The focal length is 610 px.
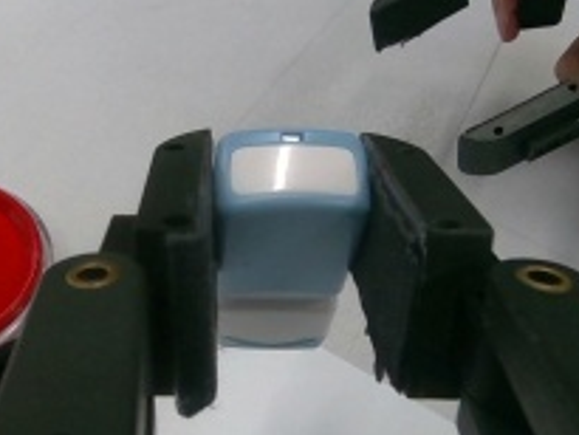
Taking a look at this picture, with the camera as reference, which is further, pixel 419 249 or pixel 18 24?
pixel 18 24

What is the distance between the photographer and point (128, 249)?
0.09 meters

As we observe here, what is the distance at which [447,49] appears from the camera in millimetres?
369

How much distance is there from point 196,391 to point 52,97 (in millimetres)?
225

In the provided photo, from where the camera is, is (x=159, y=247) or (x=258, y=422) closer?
(x=159, y=247)

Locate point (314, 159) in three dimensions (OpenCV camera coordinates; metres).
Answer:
(0.004, -0.010, 0.103)

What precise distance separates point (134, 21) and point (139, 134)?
9.2 cm

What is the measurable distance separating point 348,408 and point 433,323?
0.12 meters

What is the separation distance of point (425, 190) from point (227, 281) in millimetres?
38

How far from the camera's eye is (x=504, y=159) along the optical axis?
0.678 ft

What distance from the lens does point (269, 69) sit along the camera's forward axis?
1.055 ft

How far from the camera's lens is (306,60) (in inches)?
13.11

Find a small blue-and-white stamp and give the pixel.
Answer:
(286, 235)

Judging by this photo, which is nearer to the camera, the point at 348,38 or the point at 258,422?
the point at 258,422

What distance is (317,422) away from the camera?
7.72 inches

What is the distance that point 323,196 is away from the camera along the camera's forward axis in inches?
3.92

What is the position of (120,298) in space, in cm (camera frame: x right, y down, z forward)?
(-2.0, 1.0, 7.1)

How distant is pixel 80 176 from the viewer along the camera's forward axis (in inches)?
9.70
